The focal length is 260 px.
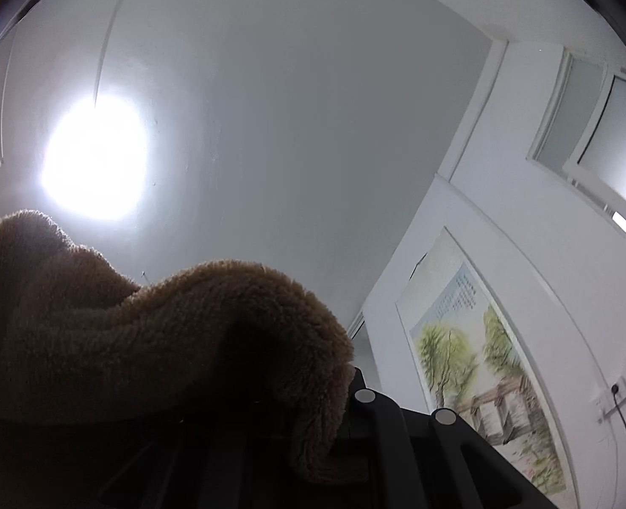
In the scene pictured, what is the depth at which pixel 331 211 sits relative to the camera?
1.982 meters

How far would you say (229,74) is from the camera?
1.235 metres

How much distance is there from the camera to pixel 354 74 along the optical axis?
4.299ft

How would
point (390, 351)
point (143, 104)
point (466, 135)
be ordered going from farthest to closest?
point (390, 351) > point (466, 135) > point (143, 104)

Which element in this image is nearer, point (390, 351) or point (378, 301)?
point (390, 351)

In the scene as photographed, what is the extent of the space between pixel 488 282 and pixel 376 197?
1034 millimetres

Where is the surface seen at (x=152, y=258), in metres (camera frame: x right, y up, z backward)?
(-1.486, -0.013, -2.090)

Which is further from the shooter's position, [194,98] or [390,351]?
[390,351]

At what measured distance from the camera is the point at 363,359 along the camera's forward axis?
2.874 m

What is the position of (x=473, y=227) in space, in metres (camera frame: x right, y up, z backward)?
(1.005, 0.186, -1.411)

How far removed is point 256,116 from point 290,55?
44.6 cm

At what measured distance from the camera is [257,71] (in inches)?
49.23

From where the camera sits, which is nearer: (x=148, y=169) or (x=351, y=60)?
(x=351, y=60)

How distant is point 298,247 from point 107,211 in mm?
1733

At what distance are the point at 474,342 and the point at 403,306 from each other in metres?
0.831

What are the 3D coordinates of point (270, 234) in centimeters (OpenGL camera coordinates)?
(-33.8, 16.3, -206.9)

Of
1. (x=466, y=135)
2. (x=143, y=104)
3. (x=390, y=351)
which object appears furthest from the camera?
(x=390, y=351)

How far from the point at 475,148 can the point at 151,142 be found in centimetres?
218.2

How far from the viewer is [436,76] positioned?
1295mm

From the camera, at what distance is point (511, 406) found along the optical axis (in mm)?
816

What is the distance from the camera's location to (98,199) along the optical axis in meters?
1.607

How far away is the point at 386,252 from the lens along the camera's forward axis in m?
2.317

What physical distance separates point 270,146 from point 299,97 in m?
0.376
